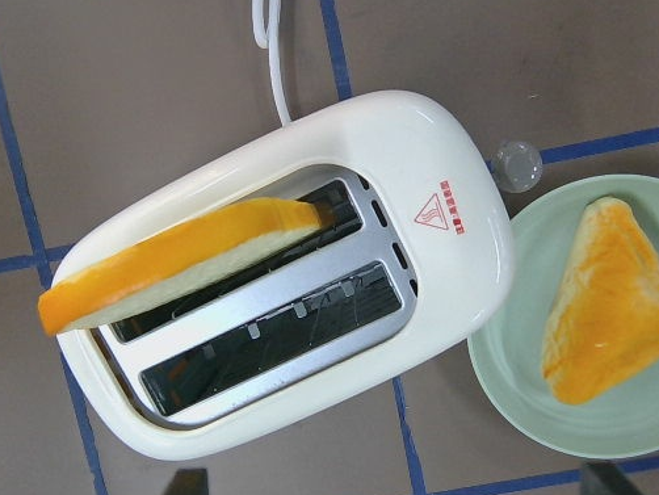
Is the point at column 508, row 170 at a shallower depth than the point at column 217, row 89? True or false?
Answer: True
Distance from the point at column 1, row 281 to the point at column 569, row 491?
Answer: Roughly 0.456 m in a straight line.
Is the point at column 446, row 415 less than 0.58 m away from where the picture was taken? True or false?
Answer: True
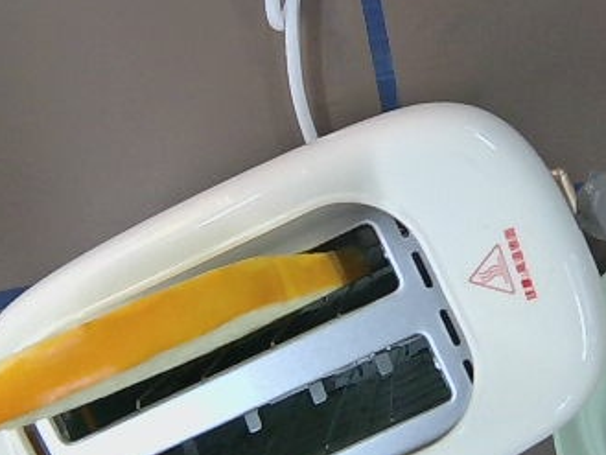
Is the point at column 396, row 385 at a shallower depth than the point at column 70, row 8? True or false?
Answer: True
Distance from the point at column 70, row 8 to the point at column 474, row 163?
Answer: Roughly 0.272 m in a straight line.
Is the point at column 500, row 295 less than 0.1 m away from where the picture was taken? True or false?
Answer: False
